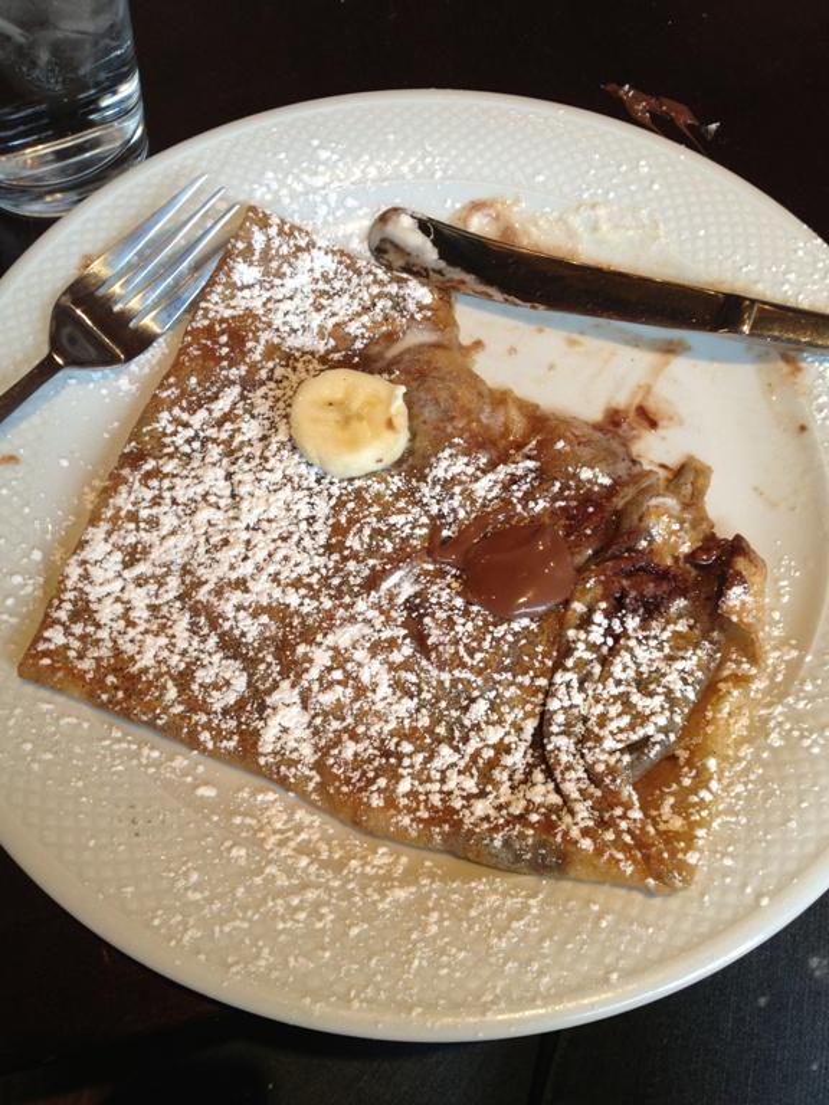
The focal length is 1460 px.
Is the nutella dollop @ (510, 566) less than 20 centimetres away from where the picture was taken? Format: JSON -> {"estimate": false}
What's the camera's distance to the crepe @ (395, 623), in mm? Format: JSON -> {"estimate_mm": 380}
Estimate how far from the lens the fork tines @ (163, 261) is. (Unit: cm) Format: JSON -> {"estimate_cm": 42.7}
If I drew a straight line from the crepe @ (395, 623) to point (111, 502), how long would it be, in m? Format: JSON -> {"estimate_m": 0.085}
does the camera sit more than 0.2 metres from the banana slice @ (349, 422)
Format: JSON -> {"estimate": true}
